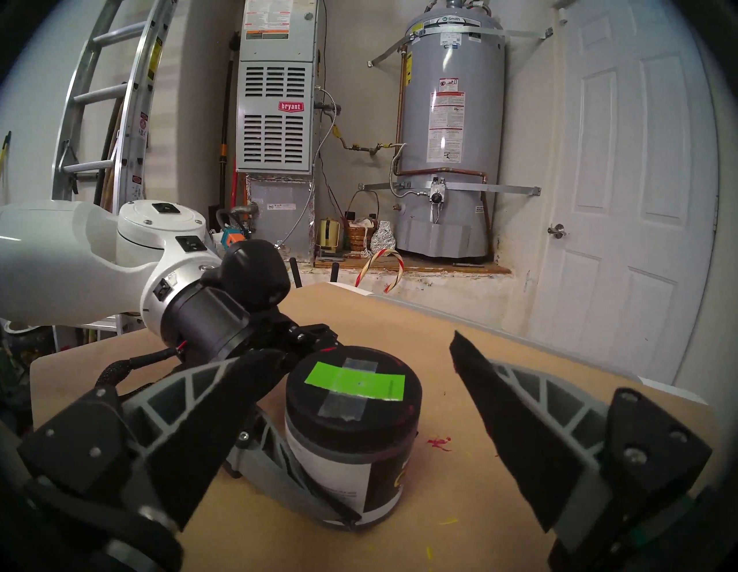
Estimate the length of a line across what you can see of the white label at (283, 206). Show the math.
Real size ≈ 15.8 cm
Endpoints: (267, 206), (296, 206)
Apparent size = 296 - 267 = 29 px
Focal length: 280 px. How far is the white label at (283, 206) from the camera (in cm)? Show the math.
Distance = focal length · real size / apparent size = 280 · 15.8 / 29 = 152.6 cm
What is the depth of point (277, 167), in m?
1.294
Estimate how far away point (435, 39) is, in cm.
136.8
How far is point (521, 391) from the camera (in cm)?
7.4
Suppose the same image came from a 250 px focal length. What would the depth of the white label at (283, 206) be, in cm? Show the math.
Distance = focal length · real size / apparent size = 250 · 15.8 / 29 = 136.2 cm
